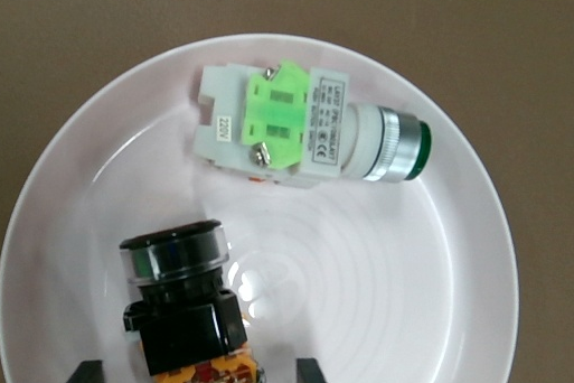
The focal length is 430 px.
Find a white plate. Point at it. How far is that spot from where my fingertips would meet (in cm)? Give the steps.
Where the fingertips would meet: pixel (198, 375), depth: about 16.4 cm
White plate: pixel (385, 282), depth: about 17.0 cm
Forward = object depth - fingertip depth = 17.0 - 16.4 = 0.6 cm
Right of the fingertips: about 7.3 cm
Down from the fingertips: about -3.4 cm
Total distance = sqrt(forward^2 + right^2 + down^2) = sqrt(0.6^2 + 7.3^2 + (-3.4)^2) = 8.1 cm
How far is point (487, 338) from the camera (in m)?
0.166
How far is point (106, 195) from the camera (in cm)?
15.5
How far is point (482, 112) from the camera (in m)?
0.185
